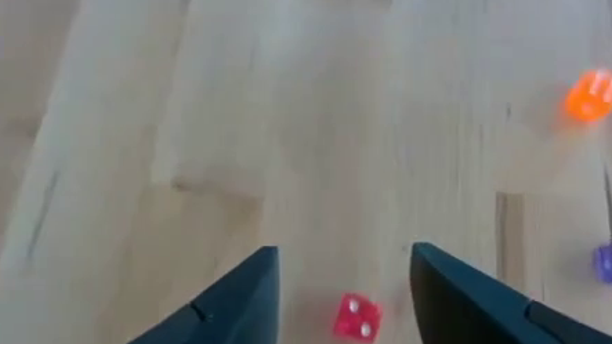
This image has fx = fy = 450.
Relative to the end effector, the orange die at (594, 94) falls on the right.
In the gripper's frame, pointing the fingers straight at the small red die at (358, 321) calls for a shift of 0.2 in right and 1.3 in down.
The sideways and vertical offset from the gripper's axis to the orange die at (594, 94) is 3.9 in right and 1.2 in up.
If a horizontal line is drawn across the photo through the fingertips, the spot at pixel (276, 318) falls below it.
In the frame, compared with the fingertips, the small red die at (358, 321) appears lower.
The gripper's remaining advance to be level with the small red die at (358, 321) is 1.0 in.
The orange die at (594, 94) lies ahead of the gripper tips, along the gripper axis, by 3.2 in.
